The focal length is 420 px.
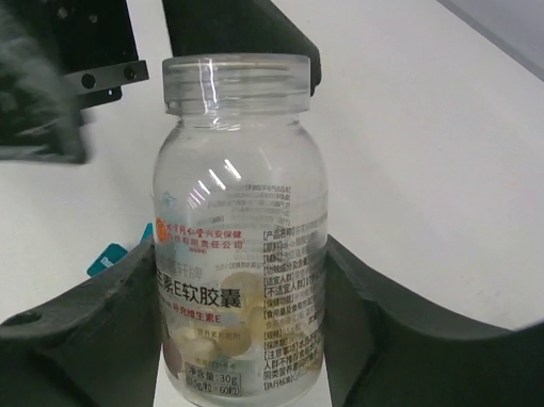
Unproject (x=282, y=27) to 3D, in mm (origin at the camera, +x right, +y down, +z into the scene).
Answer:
(3, -59, 136)

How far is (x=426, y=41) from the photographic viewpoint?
564 millimetres

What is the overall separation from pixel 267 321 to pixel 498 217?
1.335ft

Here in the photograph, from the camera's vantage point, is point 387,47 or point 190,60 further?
point 387,47

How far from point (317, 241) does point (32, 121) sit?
2.93 inches

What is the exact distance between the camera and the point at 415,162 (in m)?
0.47

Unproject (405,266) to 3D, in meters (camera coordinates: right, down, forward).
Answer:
(0.130, 0.062, 0.414)

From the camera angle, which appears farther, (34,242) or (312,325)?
(34,242)

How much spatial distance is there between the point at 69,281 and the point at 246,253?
0.37 metres

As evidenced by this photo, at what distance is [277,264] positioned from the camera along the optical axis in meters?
0.10

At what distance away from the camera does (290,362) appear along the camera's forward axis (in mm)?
110

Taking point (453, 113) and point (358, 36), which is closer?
point (453, 113)

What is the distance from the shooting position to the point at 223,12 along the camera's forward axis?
5.73 inches

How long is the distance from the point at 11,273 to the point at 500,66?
2.058ft

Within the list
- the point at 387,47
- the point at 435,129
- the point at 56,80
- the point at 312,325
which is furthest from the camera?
the point at 387,47

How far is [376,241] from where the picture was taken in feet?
1.40

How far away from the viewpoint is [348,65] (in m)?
0.54

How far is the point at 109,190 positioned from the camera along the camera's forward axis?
0.46 m

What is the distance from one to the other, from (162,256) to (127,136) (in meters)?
0.42

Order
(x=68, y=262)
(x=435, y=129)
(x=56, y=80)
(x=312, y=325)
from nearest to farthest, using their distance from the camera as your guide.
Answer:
(x=56, y=80)
(x=312, y=325)
(x=68, y=262)
(x=435, y=129)

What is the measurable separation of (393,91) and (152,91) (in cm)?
30.6

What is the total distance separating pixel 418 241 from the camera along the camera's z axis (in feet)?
1.40

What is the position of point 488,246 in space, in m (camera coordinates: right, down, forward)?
(0.214, 0.043, 0.423)
